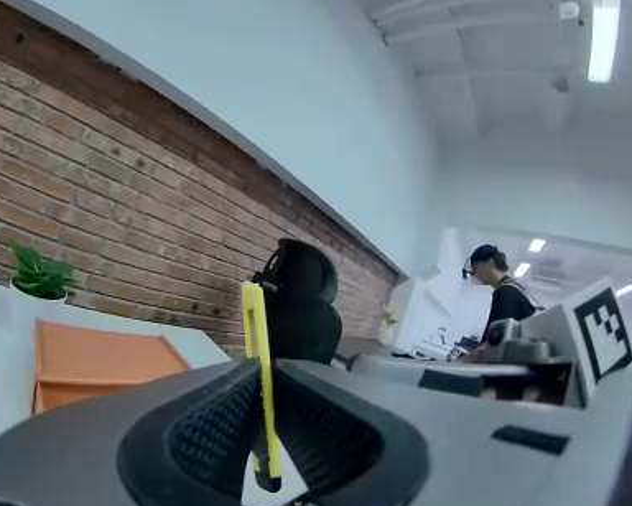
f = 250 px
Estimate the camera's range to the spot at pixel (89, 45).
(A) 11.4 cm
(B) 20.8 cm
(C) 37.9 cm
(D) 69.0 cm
(C) 37.9 cm
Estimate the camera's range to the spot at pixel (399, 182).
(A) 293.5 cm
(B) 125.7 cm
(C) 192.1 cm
(C) 192.1 cm
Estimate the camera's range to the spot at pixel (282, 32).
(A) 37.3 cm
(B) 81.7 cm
(B) 81.7 cm
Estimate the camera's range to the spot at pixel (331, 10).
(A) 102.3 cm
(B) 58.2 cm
(A) 102.3 cm
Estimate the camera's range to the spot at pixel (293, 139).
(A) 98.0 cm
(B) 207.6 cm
(A) 98.0 cm
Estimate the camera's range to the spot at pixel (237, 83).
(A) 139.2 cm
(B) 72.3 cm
(B) 72.3 cm
